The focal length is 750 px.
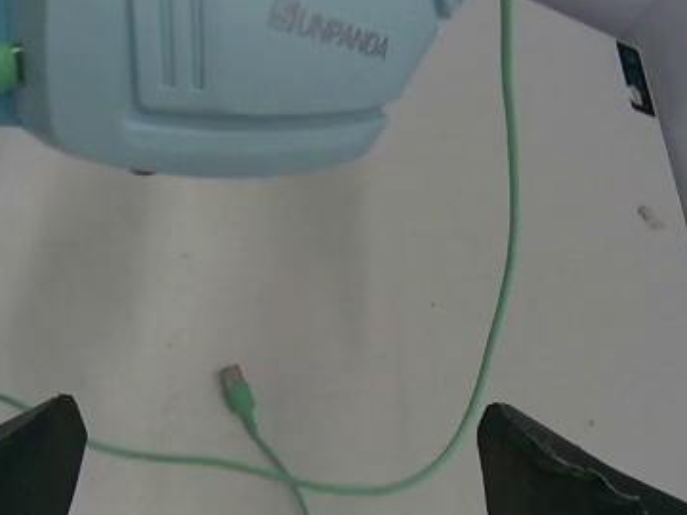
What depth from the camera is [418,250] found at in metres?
0.59

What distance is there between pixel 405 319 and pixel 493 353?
7.7 cm

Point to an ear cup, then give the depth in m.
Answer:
(214,4), 0.161 m

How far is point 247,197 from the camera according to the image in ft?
1.77

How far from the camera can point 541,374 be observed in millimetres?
576

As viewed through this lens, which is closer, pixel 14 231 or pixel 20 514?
pixel 20 514

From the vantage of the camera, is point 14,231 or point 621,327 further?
point 621,327

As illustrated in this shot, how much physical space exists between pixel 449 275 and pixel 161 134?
0.44m

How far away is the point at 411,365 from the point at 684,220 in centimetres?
40.4

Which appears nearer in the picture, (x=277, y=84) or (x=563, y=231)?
(x=277, y=84)

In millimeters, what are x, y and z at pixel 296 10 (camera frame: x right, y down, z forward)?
(-11, -55, 173)

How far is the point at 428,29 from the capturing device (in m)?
0.20

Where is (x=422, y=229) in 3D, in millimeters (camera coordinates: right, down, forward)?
(62, -21, 603)

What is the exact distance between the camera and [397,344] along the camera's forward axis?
0.53 meters

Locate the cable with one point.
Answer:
[350,489]

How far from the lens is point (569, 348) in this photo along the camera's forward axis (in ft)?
1.99

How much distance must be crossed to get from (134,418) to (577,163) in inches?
20.09

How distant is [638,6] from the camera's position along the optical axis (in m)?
0.91

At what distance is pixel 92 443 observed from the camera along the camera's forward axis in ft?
1.30
